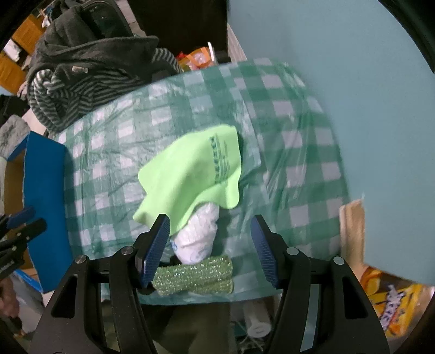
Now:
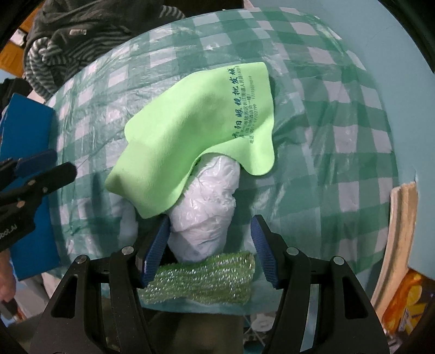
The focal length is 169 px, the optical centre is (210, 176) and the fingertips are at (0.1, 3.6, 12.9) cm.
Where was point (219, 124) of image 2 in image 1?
[205, 177]
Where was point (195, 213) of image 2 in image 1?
[197, 234]
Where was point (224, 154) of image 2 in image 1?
[210, 201]
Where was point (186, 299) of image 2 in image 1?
[188, 292]
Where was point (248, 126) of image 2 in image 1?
[224, 175]
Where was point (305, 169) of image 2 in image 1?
[263, 200]
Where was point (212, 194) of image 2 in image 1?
[205, 223]
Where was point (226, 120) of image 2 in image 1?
[209, 174]
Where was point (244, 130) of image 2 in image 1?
[221, 178]
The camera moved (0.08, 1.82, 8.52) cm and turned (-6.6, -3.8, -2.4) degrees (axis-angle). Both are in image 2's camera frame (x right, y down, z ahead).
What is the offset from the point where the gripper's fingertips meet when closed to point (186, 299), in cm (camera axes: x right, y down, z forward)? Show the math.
In image 1: (188, 292)
Lens distortion: too large to triangulate
Estimated depth ≈ 14.7 cm
Right of the camera ≈ -2.7 cm
Down from the camera ≈ 13.4 cm
From the fingertips = (right, down, depth) − fingertips = (-2.7, 13.4, 14.7) − (0.1, 3.6, 12.9) = (-2.8, 9.8, 1.8) cm
Is that point where the fingertips would close? no
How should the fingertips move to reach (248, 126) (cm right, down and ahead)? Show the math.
In image 1: (224, 175)
Lens distortion: too large to triangulate
Estimated depth ≈ 13.9 cm
Right of the camera ≈ 3.3 cm
Down from the camera ≈ -4.4 cm
From the fingertips = (right, down, depth) − fingertips = (3.3, -4.4, 13.9) − (0.1, 3.6, 12.9) = (3.2, -8.0, 1.0) cm
Is that point where the fingertips would close? no
